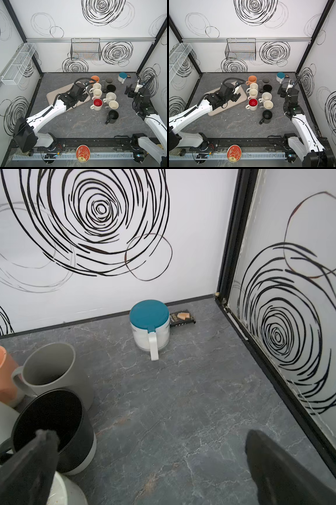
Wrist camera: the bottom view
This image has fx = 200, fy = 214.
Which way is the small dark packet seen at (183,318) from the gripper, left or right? right
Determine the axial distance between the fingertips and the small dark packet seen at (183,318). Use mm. 388 mm
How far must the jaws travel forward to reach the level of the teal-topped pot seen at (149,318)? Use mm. 306 mm
